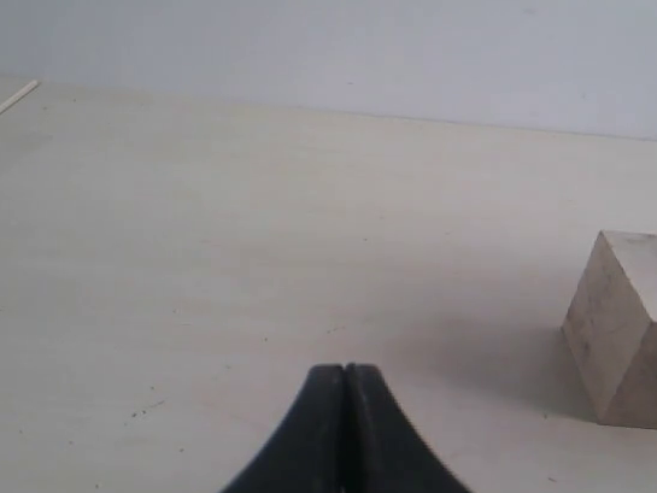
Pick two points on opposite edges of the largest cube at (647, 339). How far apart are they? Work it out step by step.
Physical span ≈ 10.6 cm
Opposite edges: (647, 234), (647, 427)
Span in pixels = 427 - 234 = 193 px
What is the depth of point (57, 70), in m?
0.68
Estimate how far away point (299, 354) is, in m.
0.36
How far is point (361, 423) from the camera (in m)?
0.09
